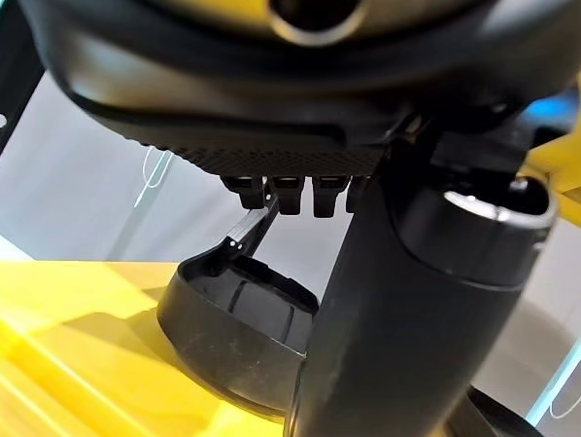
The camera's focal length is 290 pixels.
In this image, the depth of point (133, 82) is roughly 4.9 centimeters.
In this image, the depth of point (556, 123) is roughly 4.9 centimeters.
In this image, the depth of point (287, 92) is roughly 4.6 centimeters.
